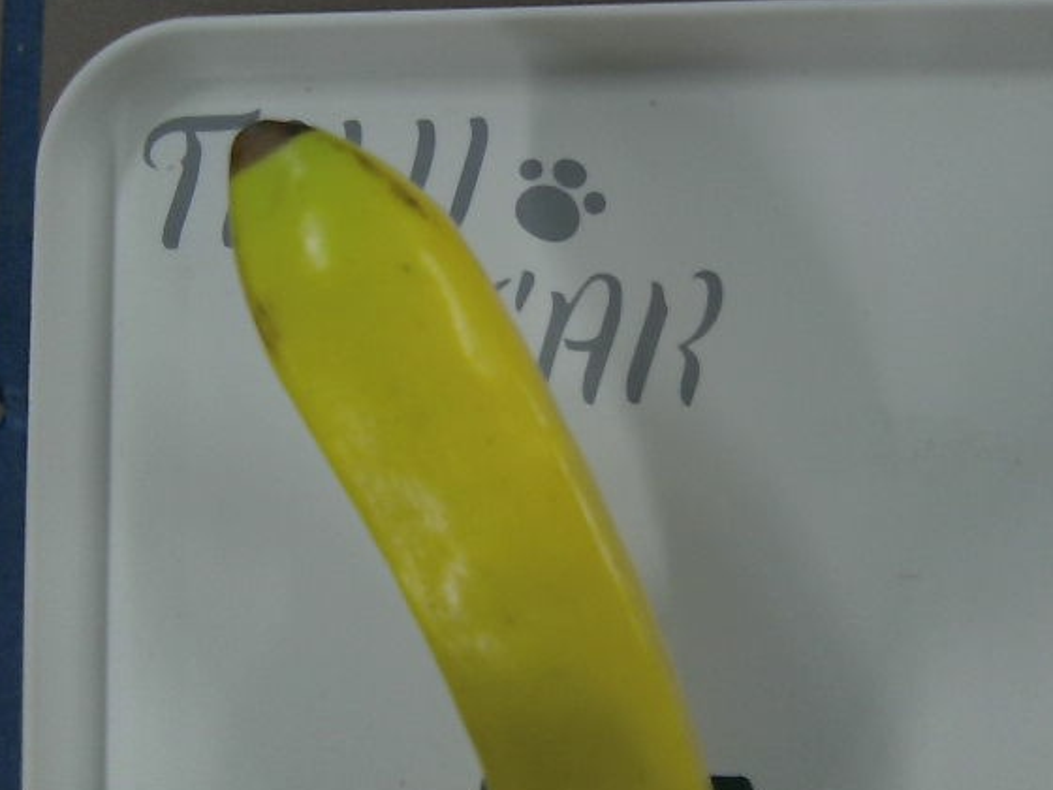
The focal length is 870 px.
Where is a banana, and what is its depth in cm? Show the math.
Location: (399, 356)
Edge pixels: (365, 522), (563, 422)
Size in pixels = √((563 - 365)² + (522 - 422)²) = 222 px
Real size ≈ 3.5 cm
Distance = focal length × real size / size in pixels = 870 × 3.5 / 222 = 13.7 cm
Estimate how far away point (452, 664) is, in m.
0.133
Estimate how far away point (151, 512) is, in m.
0.191
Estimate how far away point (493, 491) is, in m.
0.130
